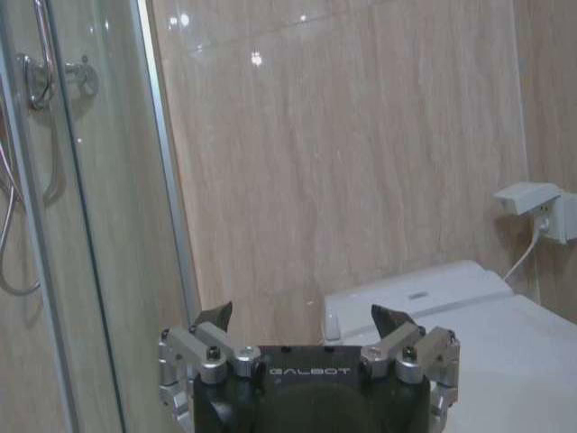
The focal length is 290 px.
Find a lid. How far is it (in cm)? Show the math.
Location: (437, 289)
Opposite edges: (324, 326), (497, 277)
Size in pixels = √((497 − 324)² + (326 − 277)²) = 180 px
True size ≈ 38.7 cm
Depth = focal length × true size / size in pixels = 290 × 38.7 / 180 = 62.4 cm
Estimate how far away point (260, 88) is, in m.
0.845
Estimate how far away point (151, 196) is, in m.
0.752
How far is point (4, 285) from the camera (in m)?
0.861
